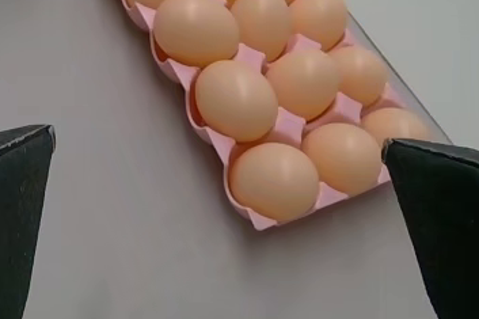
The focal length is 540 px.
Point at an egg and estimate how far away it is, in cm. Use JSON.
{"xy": [274, 177], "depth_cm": 25.0}
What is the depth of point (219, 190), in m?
0.283
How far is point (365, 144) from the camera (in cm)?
28.1
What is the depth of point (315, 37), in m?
0.342
